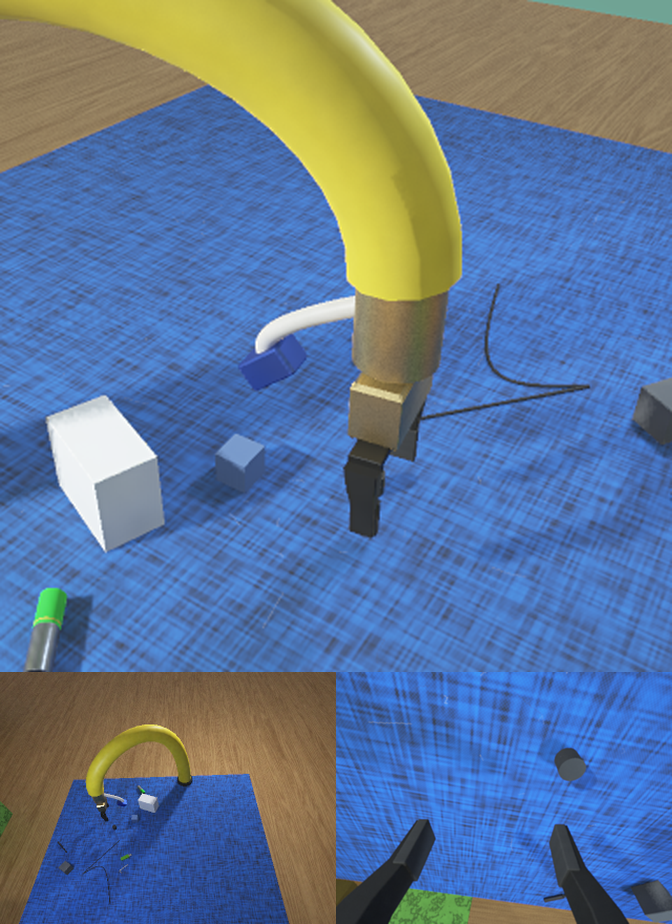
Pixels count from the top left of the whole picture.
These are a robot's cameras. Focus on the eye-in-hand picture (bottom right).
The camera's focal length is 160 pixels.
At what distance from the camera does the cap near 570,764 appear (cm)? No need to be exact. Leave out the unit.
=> 12
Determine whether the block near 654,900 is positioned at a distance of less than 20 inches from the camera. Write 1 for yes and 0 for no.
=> 1
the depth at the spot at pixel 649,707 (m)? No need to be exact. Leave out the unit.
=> 0.11
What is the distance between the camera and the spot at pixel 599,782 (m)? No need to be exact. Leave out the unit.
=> 0.15
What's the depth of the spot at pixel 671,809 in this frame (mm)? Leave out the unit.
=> 163
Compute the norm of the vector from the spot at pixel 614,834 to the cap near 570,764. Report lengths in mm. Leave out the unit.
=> 126
